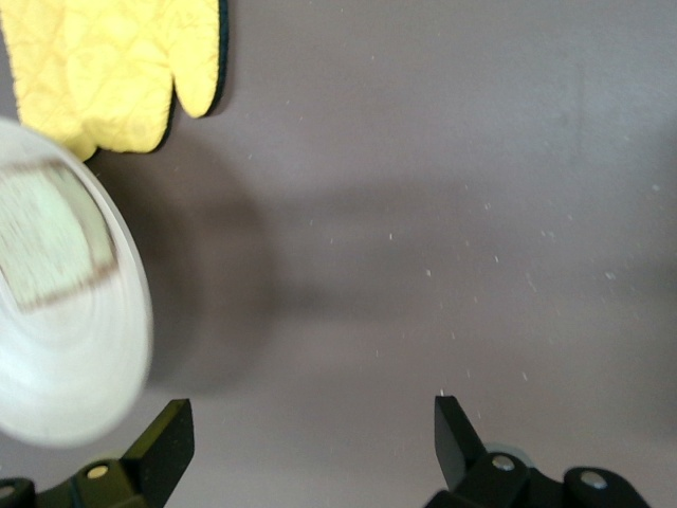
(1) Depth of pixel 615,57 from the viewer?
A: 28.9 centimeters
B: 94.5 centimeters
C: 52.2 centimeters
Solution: A: 28.9 centimeters
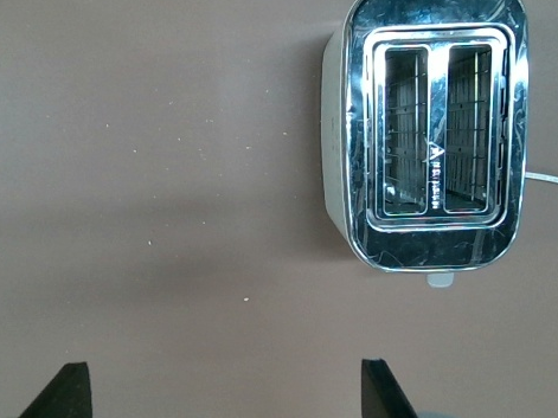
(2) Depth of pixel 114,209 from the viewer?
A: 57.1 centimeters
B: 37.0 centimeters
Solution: A: 57.1 centimeters
